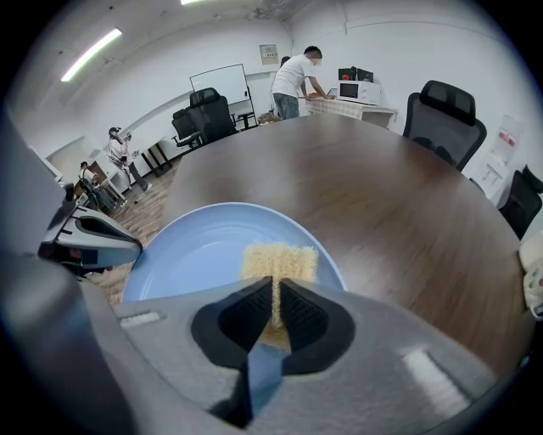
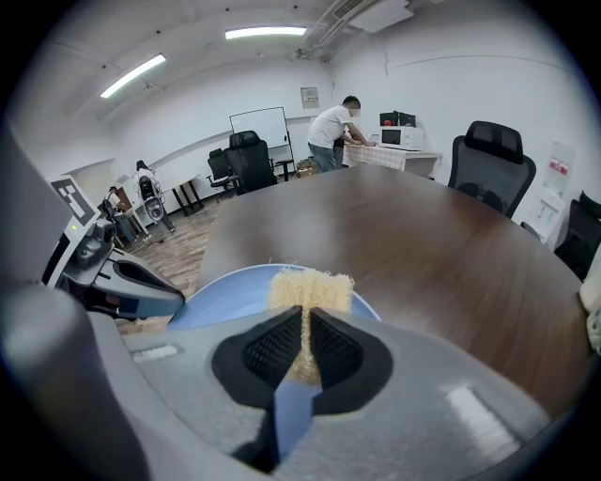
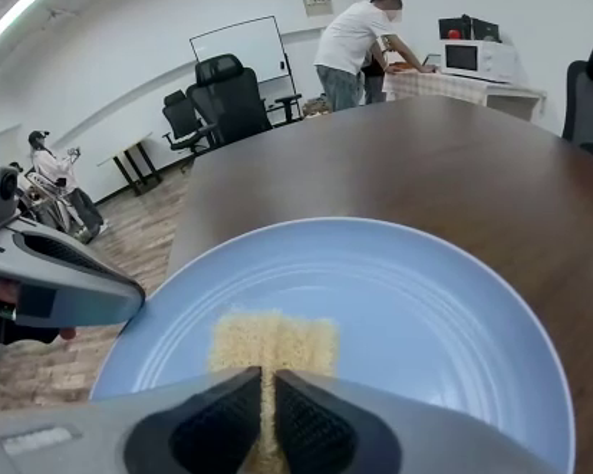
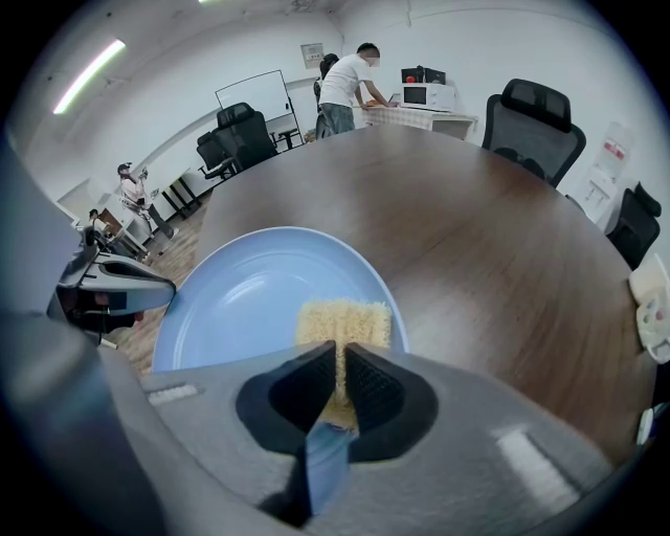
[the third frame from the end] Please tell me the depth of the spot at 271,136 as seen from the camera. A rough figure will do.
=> The camera is 117 inches from the spot at 271,136.
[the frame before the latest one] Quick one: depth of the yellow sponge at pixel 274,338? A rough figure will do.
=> 4 inches from the camera.
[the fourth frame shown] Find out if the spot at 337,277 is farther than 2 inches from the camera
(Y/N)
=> Y.
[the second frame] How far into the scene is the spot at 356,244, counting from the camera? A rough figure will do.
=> That's 9 inches.
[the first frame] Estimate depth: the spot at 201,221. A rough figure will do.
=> About 6 inches.
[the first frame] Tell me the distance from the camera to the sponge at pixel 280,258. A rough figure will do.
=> It's roughly 5 inches from the lens.
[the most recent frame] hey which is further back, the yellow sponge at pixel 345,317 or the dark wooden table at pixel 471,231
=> It's the dark wooden table.
